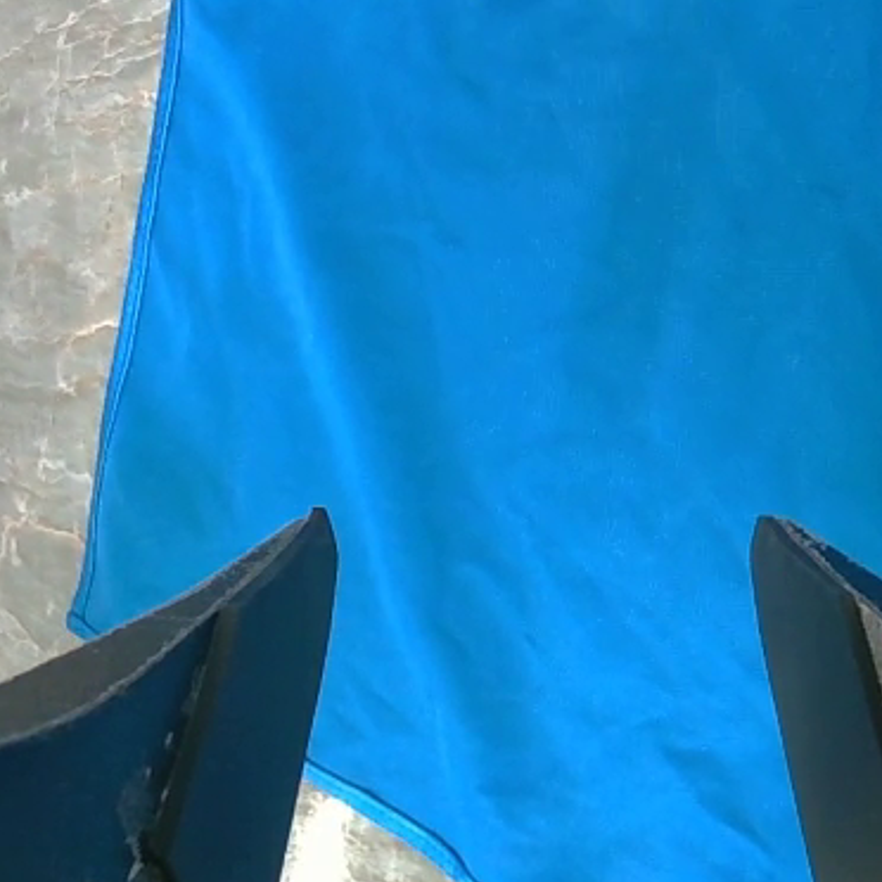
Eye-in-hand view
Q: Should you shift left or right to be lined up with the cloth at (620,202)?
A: Should be right.
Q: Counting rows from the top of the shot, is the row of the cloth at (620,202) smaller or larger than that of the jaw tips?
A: The row number is smaller for the cloth at (620,202).
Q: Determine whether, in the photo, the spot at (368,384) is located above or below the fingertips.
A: In the photo, the spot at (368,384) is above the fingertips.
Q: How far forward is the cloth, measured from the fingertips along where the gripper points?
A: Looks like 0.128 meters.
